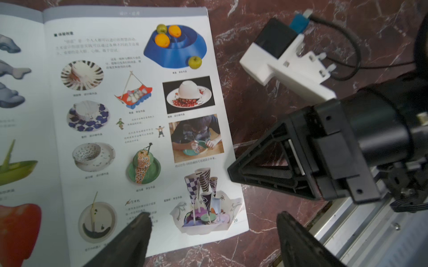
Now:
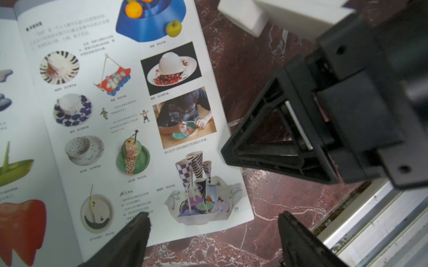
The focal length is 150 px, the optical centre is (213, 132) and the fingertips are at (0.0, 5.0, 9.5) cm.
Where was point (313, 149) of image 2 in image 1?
[305, 175]
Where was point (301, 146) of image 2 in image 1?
[296, 171]
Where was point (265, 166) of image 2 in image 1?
[265, 185]
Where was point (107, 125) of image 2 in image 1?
[121, 135]
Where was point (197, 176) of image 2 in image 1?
[203, 190]
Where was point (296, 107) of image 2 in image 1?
[296, 145]
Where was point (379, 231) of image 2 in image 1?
[337, 244]
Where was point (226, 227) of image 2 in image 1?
[221, 239]
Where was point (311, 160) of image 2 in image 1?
[302, 182]
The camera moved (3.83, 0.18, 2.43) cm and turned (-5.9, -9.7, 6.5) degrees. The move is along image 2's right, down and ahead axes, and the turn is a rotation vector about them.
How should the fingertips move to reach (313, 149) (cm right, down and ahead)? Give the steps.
Match in image 1: (305, 175)
Lens distortion: small
With the camera's turn undone = (305, 175) rotated by (5.9, 9.7, -6.5) degrees = (346, 150)
Shift in x = 346 - 313 = 33 px
Pixels from centre = 346 - 213 = 133 px
Depth = (focal length * move right - pixels from centre * move ahead) / shift = (150 * 3.83 - 133 * 2.43) / 33 = (574.5 - 323.19) / 33 = 251.31 / 33 = 7.6 cm
Right of the camera = (x - centre x) * depth / focal length = (313 - 213) * 7.6 / 150 = 5.1 cm
Down from the camera = (y - centre y) * depth / focal length = (149 - 132) * 7.6 / 150 = 0.9 cm
From the fingertips = (right, down, depth) - fingertips = (5.1, 0.9, 7.6) - (0.0, 5.0, 9.5) = (5.1, -4.1, -1.9) cm
Is that point where the fingertips would close? no
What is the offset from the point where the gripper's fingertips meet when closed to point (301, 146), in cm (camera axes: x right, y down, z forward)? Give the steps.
Match in image 1: (296, 171)
Lens distortion: small
With the camera's turn undone = (296, 171) rotated by (5.9, 9.7, -6.5) degrees = (334, 147)
Shift in x = 334 - 301 = 33 px
Pixels from centre = 334 - 213 = 121 px
Depth = (focal length * move right - pixels from centre * move ahead) / shift = (150 * 3.83 - 121 * 2.43) / 33 = (574.5 - 294.03) / 33 = 280.47 / 33 = 8.5 cm
Right of the camera = (x - centre x) * depth / focal length = (301 - 213) * 8.5 / 150 = 5.0 cm
Down from the camera = (y - centre y) * depth / focal length = (146 - 132) * 8.5 / 150 = 0.8 cm
From the fingertips = (right, down, depth) - fingertips = (5.0, 0.8, 8.5) - (0.0, 5.0, 9.5) = (5.0, -4.2, -1.0) cm
Is that point where the fingertips would close? no
